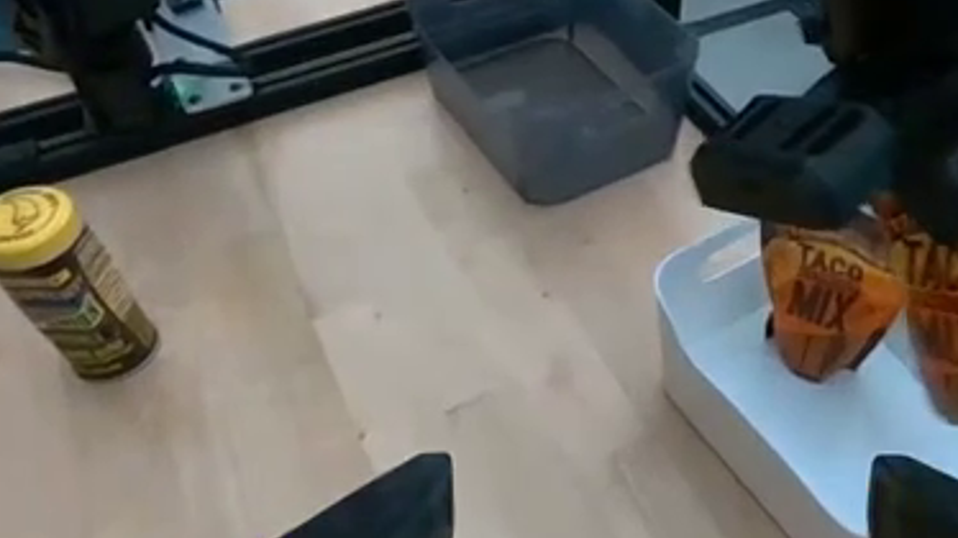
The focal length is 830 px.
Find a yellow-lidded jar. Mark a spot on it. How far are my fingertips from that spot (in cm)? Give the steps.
Where the fingertips would meet: pixel (663, 482), depth ≈ 10.9 cm
Yellow-lidded jar: pixel (34, 244), depth ≈ 39.4 cm
Forward = object depth − fingertip depth = 39.4 − 10.9 = 28.5 cm
Right of the fingertips ≈ -27.4 cm
Down from the fingertips ≈ -6.5 cm
Total distance = √(forward² + right² + down²) = √(28.5² + (-27.4)² + (-6.5)²) = 40.1 cm
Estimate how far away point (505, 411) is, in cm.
45.6
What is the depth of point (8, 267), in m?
0.397
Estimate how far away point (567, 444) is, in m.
0.441
